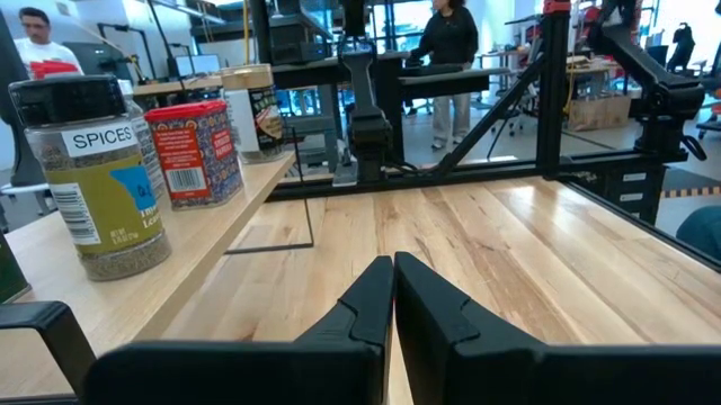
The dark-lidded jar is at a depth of 19.2 cm.
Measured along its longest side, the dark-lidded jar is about 11.0 cm.
